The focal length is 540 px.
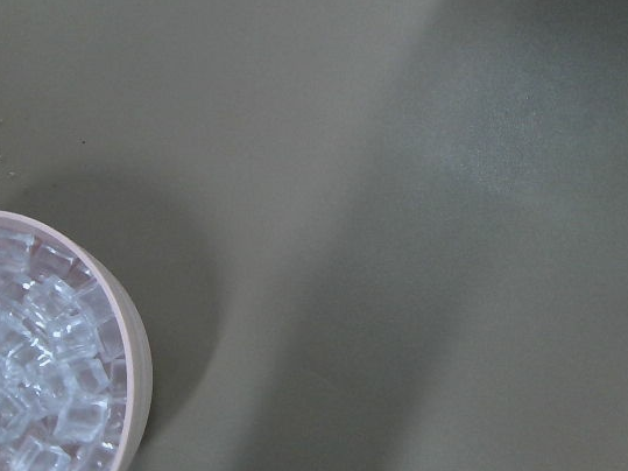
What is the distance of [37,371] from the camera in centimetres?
32.4

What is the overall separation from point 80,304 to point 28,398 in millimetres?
64

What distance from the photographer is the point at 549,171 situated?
35.7cm

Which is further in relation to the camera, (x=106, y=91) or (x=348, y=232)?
(x=106, y=91)

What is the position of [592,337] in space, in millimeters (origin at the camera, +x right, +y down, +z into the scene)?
(173, 63, 337)

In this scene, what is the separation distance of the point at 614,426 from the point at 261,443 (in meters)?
0.219

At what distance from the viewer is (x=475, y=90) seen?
1.222 ft

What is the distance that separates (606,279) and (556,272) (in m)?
0.030

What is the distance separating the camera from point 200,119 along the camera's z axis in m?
0.399

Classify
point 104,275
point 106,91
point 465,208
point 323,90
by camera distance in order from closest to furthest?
point 104,275, point 465,208, point 323,90, point 106,91

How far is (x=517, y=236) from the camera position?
0.353 m

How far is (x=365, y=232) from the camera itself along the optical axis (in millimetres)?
367

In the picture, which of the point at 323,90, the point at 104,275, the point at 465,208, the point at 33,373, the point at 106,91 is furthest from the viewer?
the point at 106,91

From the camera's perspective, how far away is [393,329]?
0.355 metres

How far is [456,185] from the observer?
14.32 inches

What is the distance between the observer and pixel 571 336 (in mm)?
339

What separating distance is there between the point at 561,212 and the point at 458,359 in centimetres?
11.7

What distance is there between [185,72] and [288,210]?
0.444 ft

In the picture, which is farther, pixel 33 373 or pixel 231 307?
pixel 231 307

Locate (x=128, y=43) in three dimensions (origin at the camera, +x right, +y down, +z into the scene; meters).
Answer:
(-0.145, -0.150, 0.418)

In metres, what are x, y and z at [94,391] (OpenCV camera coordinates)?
(-0.130, 0.093, 0.321)

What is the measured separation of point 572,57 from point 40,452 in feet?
1.388

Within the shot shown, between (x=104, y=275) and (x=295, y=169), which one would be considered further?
(x=295, y=169)
